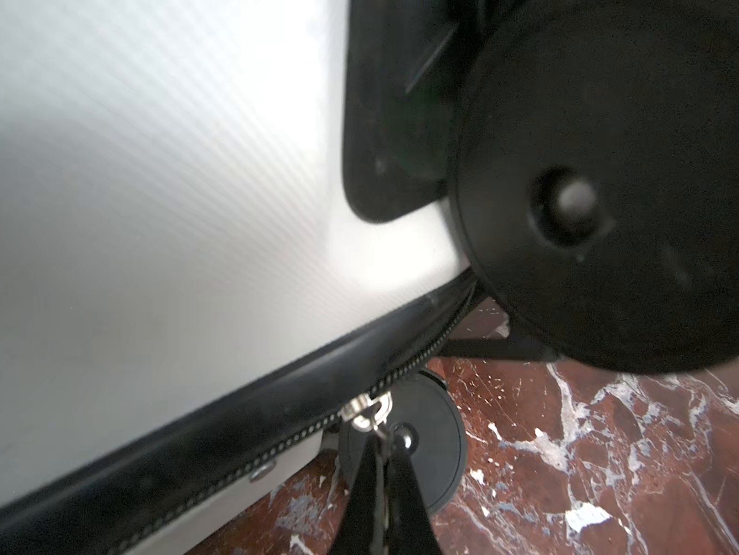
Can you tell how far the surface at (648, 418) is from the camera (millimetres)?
That's 205 mm.
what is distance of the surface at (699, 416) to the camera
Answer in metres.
The surface at (699, 416) sits about 0.209 m away.
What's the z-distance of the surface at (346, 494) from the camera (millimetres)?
Approximately 160 mm.
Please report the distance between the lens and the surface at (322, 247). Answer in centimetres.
The camera is 6.1 cm from the surface at (322, 247).
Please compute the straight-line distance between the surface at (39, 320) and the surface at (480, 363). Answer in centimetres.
Somewhere around 21.9 cm.
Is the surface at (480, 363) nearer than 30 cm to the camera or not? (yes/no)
Yes
